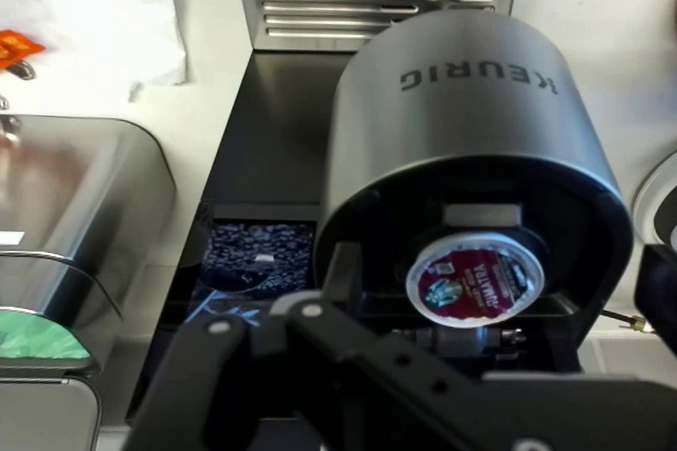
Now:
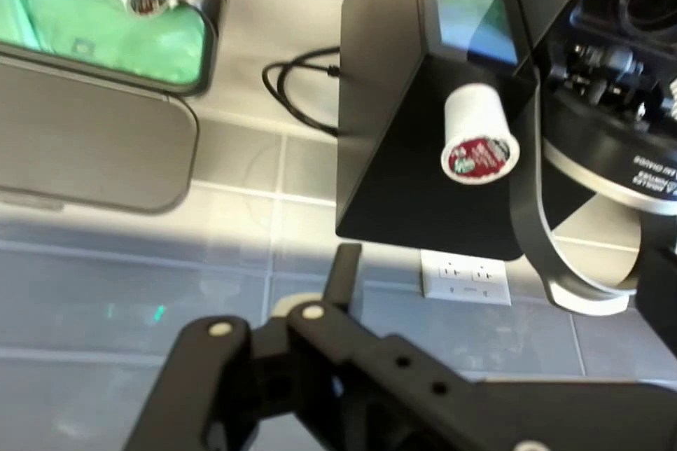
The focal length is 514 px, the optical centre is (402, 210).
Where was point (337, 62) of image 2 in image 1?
hidden
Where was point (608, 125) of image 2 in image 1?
out of view
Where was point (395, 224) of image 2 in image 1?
out of view
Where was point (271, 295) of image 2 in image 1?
out of view
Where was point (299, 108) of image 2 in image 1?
hidden
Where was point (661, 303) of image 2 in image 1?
on the gripper
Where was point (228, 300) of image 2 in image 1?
out of view
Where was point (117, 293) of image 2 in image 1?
out of view
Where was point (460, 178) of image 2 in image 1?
out of view
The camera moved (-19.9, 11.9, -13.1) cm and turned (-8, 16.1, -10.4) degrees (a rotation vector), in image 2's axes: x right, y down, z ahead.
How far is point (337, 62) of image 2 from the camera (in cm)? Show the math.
Same point in image 1: hidden, so can't triangulate
Depth: about 70.3 cm
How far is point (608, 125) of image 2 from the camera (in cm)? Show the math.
Same point in image 1: out of view, so can't triangulate
Depth: about 30.1 cm
